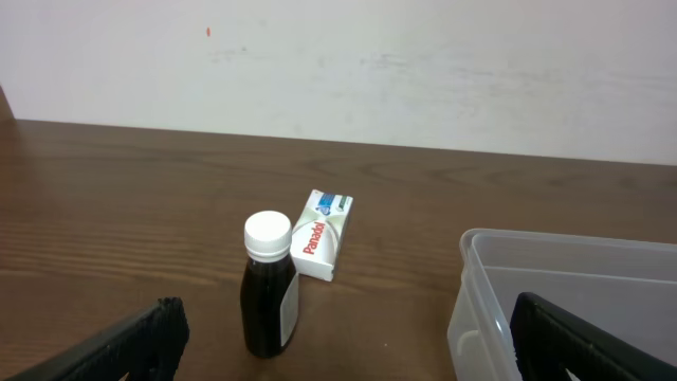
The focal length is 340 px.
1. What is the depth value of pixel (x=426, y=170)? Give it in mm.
approx. 551 mm
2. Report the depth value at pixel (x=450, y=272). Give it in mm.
approx. 357 mm
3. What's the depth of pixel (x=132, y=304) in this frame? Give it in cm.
approx. 29.3 cm
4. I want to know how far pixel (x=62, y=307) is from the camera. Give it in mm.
approx. 285 mm
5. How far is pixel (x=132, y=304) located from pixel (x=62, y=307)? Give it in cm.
approx. 5.4 cm
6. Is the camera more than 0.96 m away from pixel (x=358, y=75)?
no
